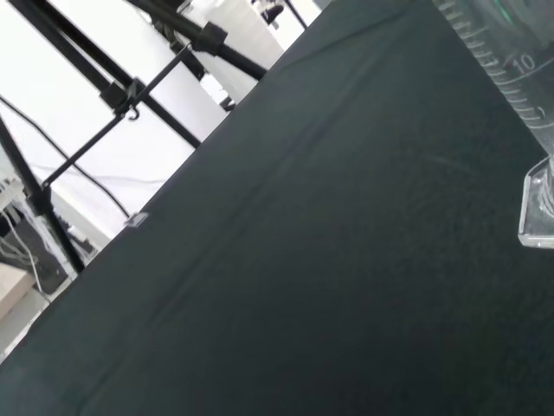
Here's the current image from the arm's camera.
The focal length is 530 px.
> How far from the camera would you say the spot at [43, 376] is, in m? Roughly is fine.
0.41 metres
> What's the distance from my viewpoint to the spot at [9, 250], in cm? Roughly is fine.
330 centimetres
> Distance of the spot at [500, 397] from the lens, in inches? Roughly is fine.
6 inches
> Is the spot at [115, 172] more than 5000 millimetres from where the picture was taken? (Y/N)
N
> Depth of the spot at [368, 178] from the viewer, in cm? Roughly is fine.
31 centimetres
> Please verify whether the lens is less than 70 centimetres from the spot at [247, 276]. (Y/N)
Y
